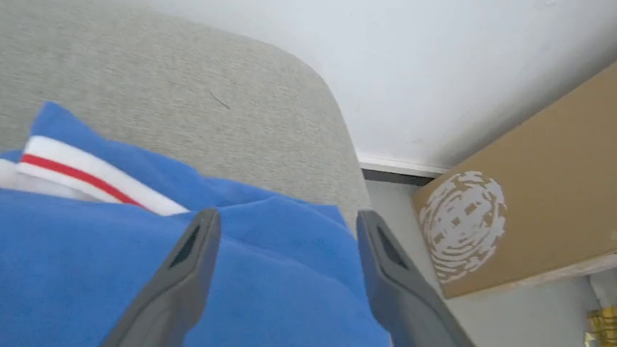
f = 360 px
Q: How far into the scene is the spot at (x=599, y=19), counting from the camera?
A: around 51.8 cm
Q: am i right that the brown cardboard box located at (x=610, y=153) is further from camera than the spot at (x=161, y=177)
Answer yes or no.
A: yes
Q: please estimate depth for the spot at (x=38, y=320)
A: around 11.4 cm
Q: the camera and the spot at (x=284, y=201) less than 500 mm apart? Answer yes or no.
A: yes
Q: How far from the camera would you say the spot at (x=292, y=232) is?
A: around 19.4 cm
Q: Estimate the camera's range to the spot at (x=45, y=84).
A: around 20.3 cm
